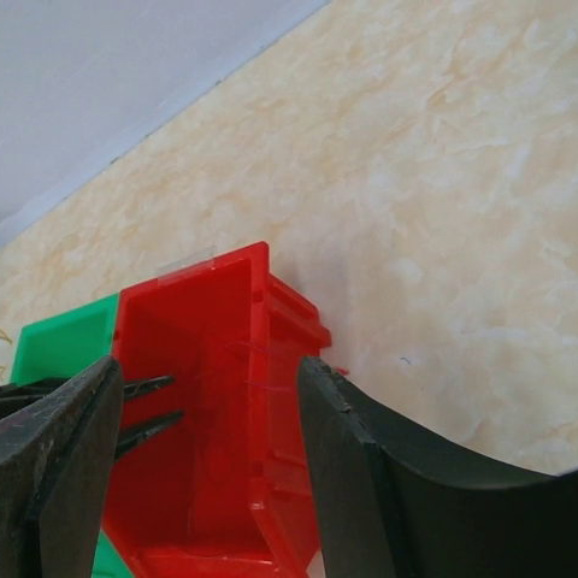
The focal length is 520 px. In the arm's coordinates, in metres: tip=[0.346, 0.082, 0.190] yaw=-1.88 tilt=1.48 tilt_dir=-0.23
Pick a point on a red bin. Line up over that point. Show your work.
Red bin: at (208, 505)
Spot straight below the gripper: (432, 479)
Error right in the image ≈ -0.144 m
Error up in the image ≈ 0.004 m
Image right, in the arm's axes = (cos(yaw), sin(yaw)) = (cos(-1.88), sin(-1.88)) = (-0.304, -0.953)
Image up, in the arm's axes = (-sin(yaw), cos(yaw)) = (0.953, -0.304)
Move = error right × image right + error up × image up = -0.144 × (-0.304, -0.953) + 0.004 × (0.953, -0.304) = (0.048, 0.136) m
Target = tip + move = (0.346, 0.082) + (0.048, 0.136) = (0.394, 0.218) m
Length of the move = √(0.048² + 0.136²) = 0.144 m
Lined up to begin with (within 0.02 m)? 0.144 ≥ 0.02, so no
